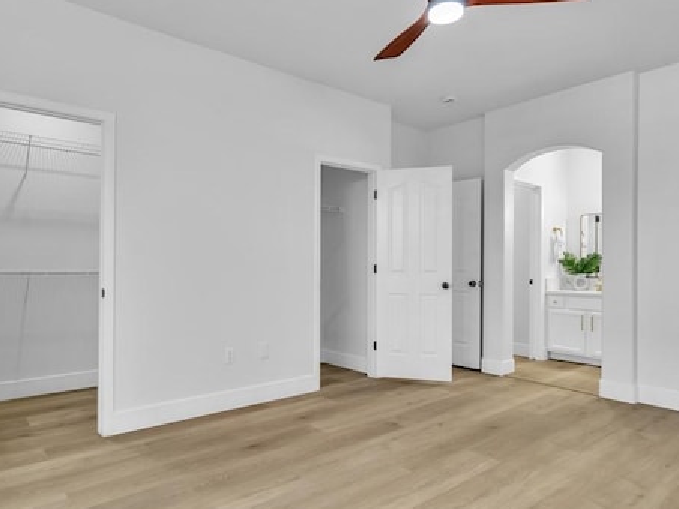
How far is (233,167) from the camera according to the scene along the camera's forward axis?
3669 mm

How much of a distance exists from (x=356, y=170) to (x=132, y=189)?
2308mm

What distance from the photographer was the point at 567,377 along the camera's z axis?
16.4 feet

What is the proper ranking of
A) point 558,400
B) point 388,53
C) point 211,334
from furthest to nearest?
point 558,400 > point 211,334 > point 388,53

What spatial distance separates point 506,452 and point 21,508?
260 cm

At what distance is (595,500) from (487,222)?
333 centimetres

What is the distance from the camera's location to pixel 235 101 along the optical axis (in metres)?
3.71

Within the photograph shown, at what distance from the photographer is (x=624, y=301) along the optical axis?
418 centimetres

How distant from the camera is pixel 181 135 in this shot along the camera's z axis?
337 cm

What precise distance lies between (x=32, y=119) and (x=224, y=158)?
181cm

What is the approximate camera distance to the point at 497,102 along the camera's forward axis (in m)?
4.91

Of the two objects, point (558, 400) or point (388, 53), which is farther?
point (558, 400)

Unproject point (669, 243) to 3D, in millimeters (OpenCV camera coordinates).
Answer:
(2635, -76, 4006)

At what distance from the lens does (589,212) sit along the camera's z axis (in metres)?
6.41

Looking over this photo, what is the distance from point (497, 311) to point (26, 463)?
4.31 meters

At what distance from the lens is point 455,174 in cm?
560

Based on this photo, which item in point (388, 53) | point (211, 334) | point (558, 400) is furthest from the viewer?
point (558, 400)

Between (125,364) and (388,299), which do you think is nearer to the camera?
(125,364)

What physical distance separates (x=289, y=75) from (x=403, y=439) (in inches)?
120

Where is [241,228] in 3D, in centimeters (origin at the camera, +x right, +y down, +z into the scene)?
(-79, -20, 370)

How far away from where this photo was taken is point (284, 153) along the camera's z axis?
4.02m

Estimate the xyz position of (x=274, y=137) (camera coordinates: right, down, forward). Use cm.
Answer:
(-56, -98, 396)

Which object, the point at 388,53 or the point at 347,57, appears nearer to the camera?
the point at 388,53
